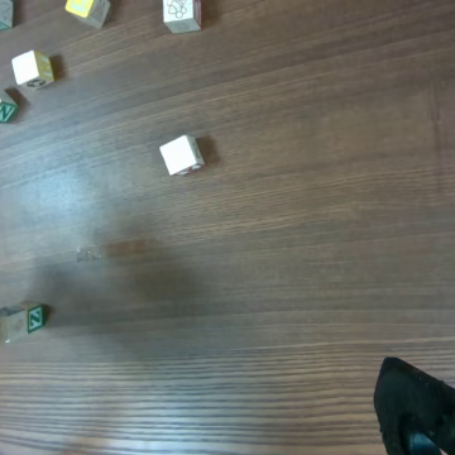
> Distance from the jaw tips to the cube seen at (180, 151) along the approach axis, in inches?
12.9
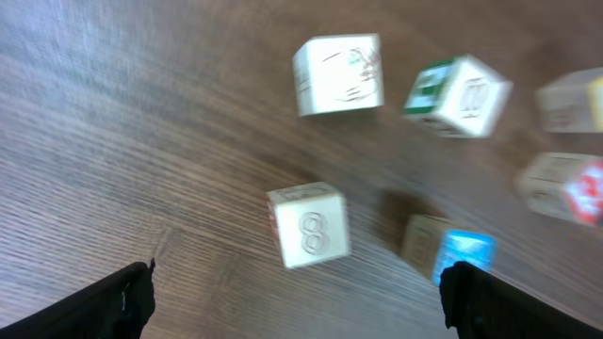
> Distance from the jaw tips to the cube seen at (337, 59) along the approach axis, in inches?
3.1
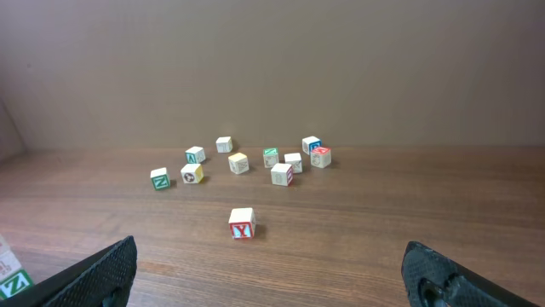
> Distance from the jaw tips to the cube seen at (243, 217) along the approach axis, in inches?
9.4
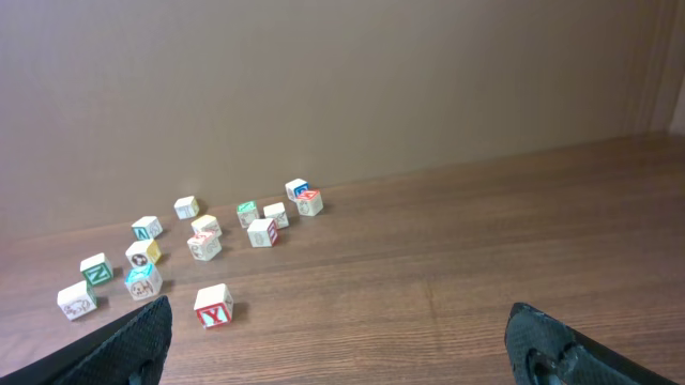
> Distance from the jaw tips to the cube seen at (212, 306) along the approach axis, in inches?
8.1
